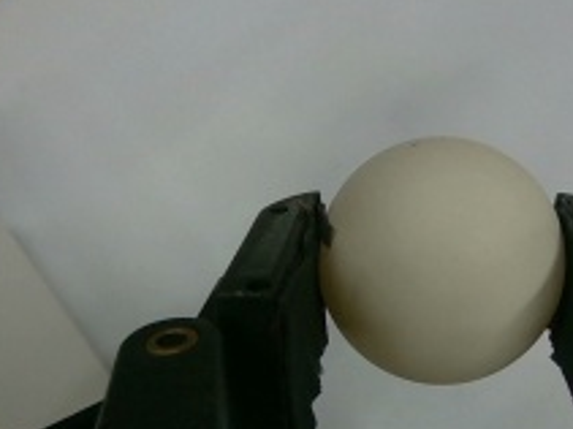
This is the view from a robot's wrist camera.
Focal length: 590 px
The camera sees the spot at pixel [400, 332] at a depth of 9 centimetres.
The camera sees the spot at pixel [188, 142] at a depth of 27 centimetres.
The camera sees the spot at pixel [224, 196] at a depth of 26 centimetres.
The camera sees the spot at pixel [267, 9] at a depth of 28 centimetres.
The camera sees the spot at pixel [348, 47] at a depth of 27 centimetres.
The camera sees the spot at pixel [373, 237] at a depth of 9 centimetres.
